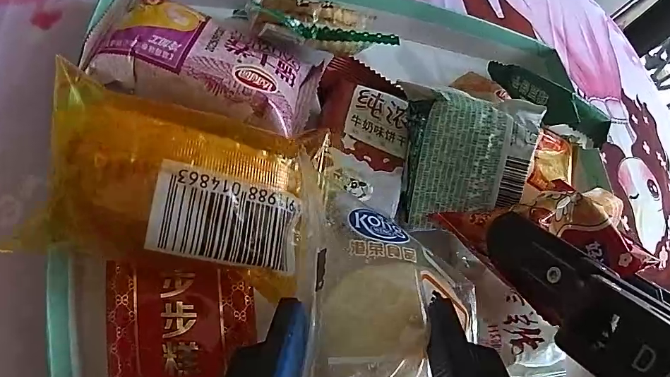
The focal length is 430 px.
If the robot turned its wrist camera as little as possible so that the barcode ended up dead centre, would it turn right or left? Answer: left
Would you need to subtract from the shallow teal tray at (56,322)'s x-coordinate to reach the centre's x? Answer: no
